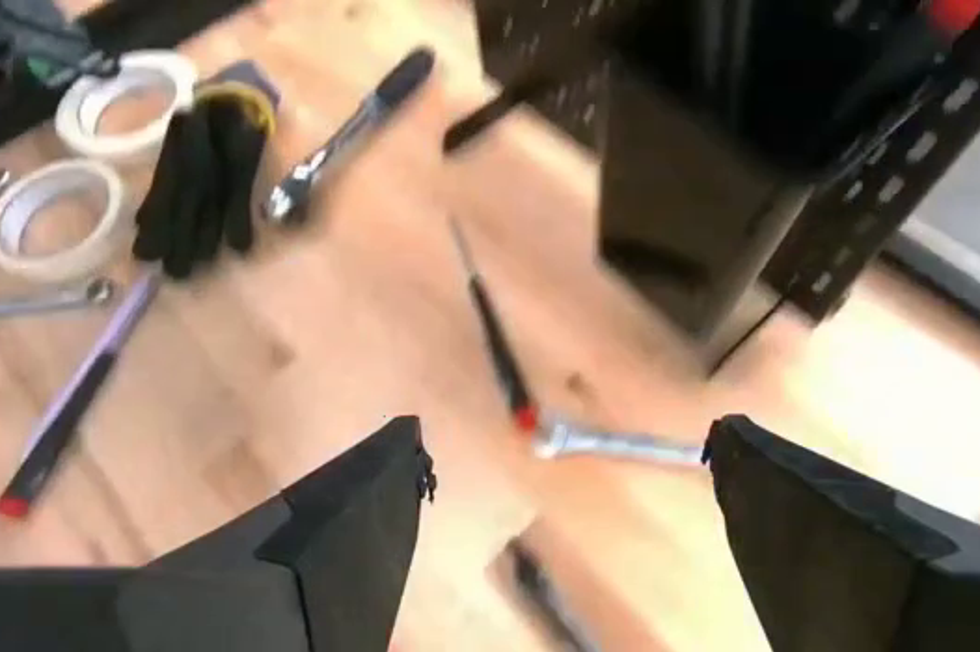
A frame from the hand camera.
To line the gripper up with the ratchet near [347, 129], it needs to move 14 cm left.
To line the gripper up with the silver wrench near [617, 444], it needs to move 5 cm right.
The approach-axis offset between the TCP and the silver wrench near [617, 444] is 21 cm.
The forward distance from the fingertips along the gripper's pointing direction to the slim screwdriver near [494, 339] is 27 cm.
The ratchet near [347, 129] lies ahead of the gripper tips, along the gripper axis, by 39 cm.
